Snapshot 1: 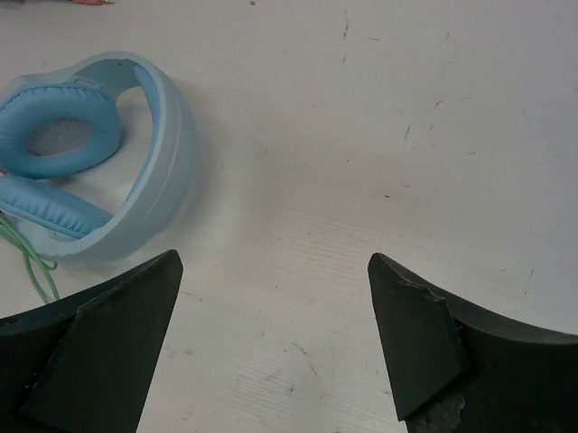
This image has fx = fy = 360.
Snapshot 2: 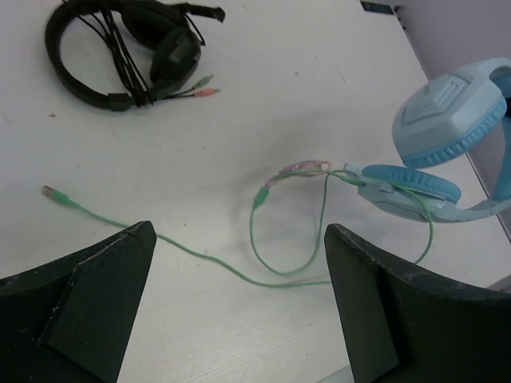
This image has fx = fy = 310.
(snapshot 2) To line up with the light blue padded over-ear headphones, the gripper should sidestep right.
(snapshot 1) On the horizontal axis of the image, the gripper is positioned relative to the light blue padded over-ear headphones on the right.
